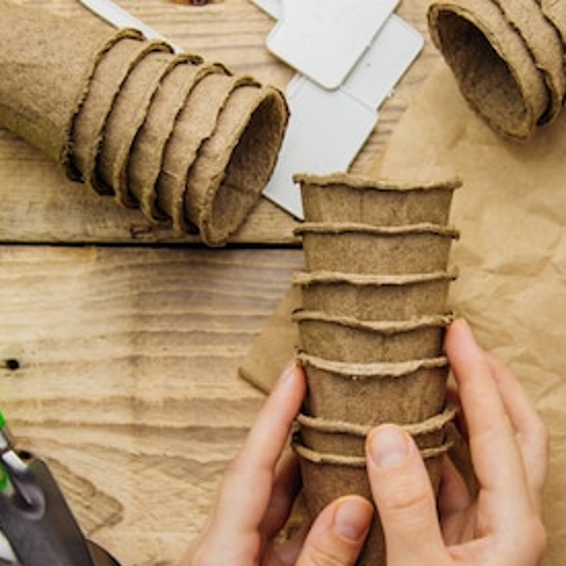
Input: The biodegradable seedling pot seen at column 375, row 200: how long in m?
Output: Roughly 0.061 m
Input: What is the depth value of the biodegradable seedling pot seen at column 375, row 200 in m?
Output: Roughly 0.504 m
